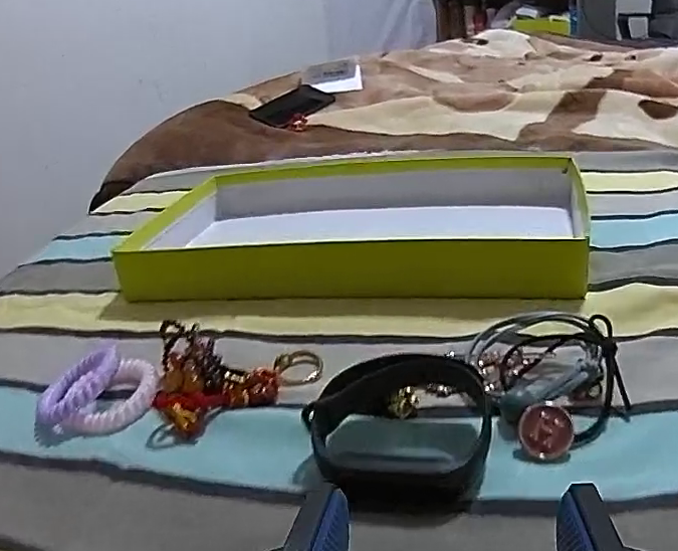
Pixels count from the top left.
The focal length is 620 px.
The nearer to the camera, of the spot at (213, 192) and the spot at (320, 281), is the spot at (320, 281).
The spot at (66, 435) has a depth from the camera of 10.2 inches.
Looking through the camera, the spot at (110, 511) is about 8.3 inches away.
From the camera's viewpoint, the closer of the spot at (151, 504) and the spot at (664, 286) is the spot at (151, 504).
